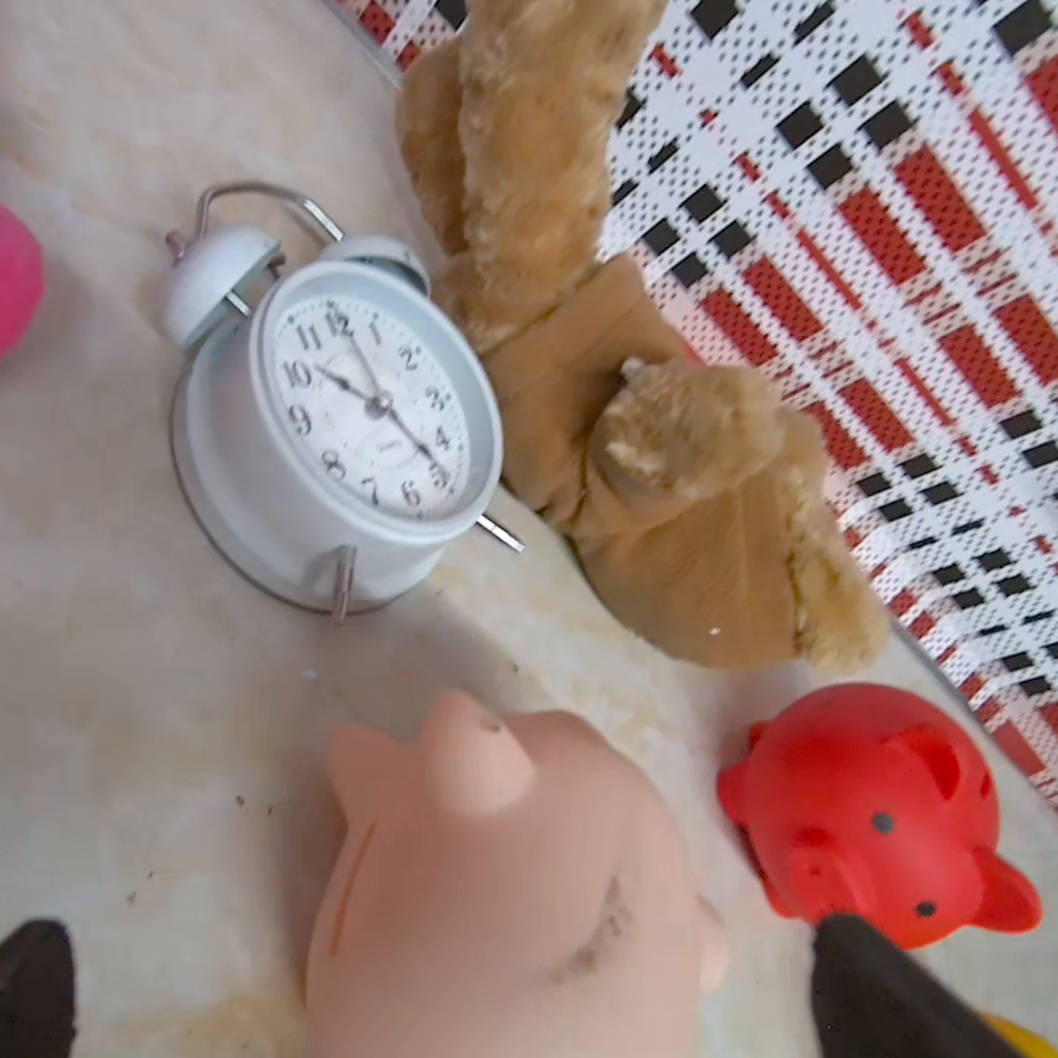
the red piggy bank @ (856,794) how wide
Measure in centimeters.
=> Approximately 10.5 centimeters.
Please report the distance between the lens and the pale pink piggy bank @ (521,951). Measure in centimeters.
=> Approximately 17.4 centimeters.
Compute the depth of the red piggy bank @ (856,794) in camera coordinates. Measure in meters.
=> Approximately 0.326 meters.
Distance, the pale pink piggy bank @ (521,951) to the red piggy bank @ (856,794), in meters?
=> Approximately 0.220 meters.
